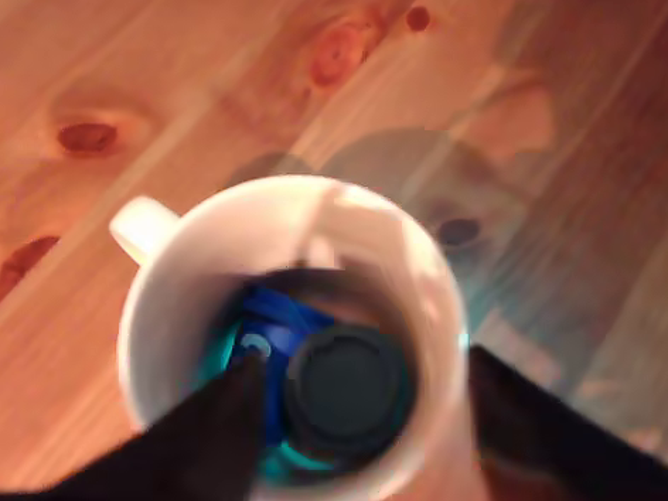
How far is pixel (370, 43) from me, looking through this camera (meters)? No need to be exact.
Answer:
0.28 m
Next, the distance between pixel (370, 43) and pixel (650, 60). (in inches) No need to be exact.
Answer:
5 in
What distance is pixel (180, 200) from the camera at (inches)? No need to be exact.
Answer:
10 in
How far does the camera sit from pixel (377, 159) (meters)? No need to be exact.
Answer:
0.26 m
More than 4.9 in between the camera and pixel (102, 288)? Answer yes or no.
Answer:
Yes
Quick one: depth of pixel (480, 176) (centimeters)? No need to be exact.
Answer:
25 cm
